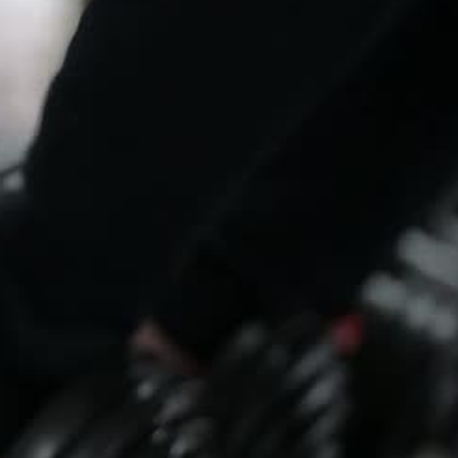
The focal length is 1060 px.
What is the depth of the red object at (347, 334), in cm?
83.2
